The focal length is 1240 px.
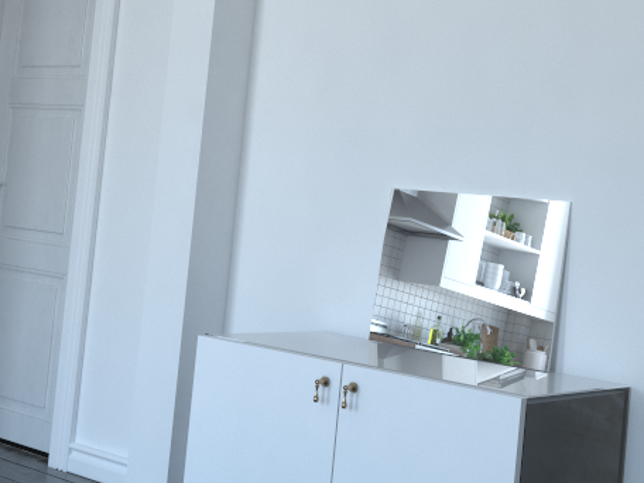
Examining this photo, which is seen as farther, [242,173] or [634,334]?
[242,173]

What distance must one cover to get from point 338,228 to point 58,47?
6.24ft

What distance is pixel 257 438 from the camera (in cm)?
370

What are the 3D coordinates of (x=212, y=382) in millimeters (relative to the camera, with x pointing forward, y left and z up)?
(3844, 325, -422)

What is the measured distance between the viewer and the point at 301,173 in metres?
4.41

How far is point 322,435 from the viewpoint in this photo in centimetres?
353

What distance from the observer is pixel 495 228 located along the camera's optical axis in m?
3.81

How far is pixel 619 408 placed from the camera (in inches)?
395

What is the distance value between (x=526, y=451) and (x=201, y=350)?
20.0 feet

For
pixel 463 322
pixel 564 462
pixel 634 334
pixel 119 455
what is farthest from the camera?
pixel 564 462

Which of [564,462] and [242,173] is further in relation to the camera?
[564,462]

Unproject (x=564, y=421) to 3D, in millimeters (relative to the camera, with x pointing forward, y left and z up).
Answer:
(9753, -1909, -1418)

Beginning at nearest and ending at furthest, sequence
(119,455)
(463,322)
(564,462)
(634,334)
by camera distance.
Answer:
1. (634,334)
2. (463,322)
3. (119,455)
4. (564,462)

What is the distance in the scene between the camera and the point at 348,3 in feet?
14.1

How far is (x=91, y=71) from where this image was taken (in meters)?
5.22

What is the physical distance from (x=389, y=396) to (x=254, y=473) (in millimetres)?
564

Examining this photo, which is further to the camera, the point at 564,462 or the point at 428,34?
the point at 564,462

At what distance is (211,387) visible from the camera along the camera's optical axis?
12.6 ft

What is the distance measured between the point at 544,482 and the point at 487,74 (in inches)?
248

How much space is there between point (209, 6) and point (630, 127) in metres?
1.69

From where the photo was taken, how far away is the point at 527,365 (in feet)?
12.0

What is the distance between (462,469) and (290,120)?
66.4 inches

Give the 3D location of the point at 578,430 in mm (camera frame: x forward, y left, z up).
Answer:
(9814, -2034, -1495)
